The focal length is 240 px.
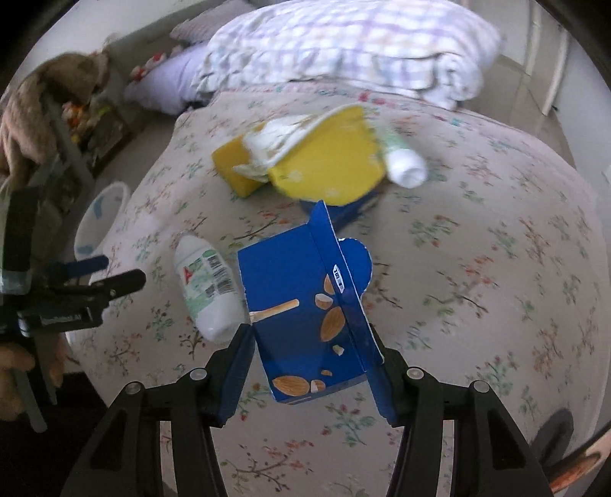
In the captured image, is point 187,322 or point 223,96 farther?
point 223,96

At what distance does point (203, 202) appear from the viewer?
257 mm

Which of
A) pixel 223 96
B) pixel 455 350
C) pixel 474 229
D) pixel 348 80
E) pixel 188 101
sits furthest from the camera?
pixel 188 101

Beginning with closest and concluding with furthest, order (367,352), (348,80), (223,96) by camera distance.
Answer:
(367,352)
(348,80)
(223,96)

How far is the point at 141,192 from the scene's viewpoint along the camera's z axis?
0.985 ft

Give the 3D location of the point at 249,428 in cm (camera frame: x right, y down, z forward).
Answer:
(-4.5, 12.7, 15.2)

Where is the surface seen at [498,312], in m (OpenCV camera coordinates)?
(0.165, 0.038, 0.151)

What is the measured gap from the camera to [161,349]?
19.0 cm

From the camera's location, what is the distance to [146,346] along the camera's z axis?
19.4 centimetres

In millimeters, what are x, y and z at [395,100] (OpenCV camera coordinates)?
(137, -261, 278)

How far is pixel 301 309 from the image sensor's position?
114 millimetres

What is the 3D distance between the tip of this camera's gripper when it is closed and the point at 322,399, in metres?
0.066

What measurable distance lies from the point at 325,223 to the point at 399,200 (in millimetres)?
135

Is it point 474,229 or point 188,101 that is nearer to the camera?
point 474,229

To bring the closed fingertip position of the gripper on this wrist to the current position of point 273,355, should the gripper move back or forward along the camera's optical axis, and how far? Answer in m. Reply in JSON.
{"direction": "back", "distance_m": 0.023}

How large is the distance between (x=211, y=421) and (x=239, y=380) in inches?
1.00

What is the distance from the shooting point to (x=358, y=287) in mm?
117

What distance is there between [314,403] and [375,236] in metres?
0.147

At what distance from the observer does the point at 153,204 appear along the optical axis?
27.8 centimetres

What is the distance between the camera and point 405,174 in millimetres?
182

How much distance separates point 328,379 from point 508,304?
0.178m

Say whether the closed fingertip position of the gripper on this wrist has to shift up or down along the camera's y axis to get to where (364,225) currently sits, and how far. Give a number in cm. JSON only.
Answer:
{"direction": "up", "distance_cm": 7.5}

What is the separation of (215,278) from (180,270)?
3.8 centimetres

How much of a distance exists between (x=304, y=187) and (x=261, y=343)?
111 millimetres

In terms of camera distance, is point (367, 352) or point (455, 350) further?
point (455, 350)

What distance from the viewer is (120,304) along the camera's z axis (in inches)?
8.70

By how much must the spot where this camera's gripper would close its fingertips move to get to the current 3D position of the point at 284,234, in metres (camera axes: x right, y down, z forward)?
(-0.014, -0.055, 0.003)
